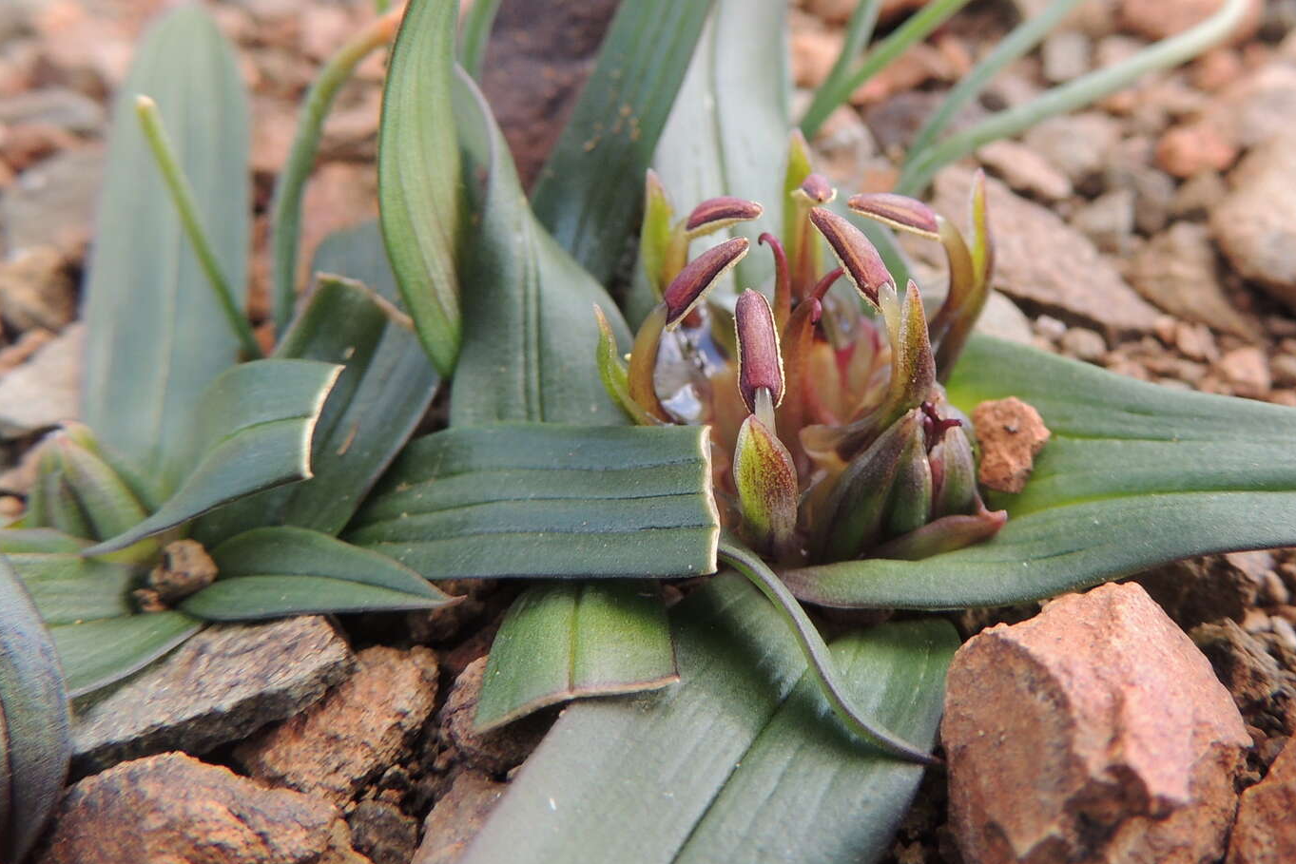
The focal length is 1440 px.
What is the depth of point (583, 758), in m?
0.06
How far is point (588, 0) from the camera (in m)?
0.10
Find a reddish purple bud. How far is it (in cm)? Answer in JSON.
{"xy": [759, 350], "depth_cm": 6.6}
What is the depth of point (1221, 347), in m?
0.09
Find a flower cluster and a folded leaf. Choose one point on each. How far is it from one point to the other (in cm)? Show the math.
Flower cluster: at (816, 373), depth ≈ 7.7 cm
Folded leaf: at (1166, 489), depth ≈ 6.8 cm
Offset in the image plane ≈ 1.7 cm
Depth offset = 7.7 - 6.8 = 0.9 cm
Distance = sqrt(offset in the image plane^2 + depth offset^2) = sqrt(1.7^2 + 0.9^2) = 1.9 cm
